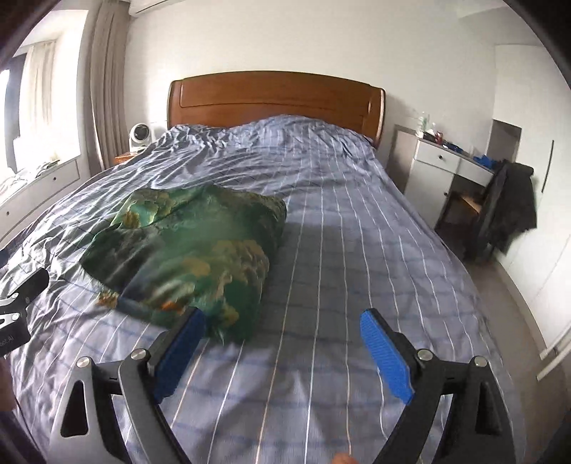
Query: Estimate depth: the white desk at (445, 164). Give it in inches. Leave out the unit.
Result: 47.2
Query: Given the garment at (192, 257) and the point at (407, 147), return the one closer to the camera.
Result: garment at (192, 257)
Query: i need the depth for the point at (398, 263)
Give it in inches. Leave out the unit.
Result: 16.9
Query: Is the distance from the camera to the point at (433, 162) smaller than the distance from the camera to the point at (372, 362)?
Result: No
Query: Checking: how far is the white desk at (445, 164) from the point at (407, 147) in inches? Leave out the unit.
Result: 13.1
Query: distance camera the point at (354, 289)
Give it in inches. Leave out the unit.
Result: 13.8
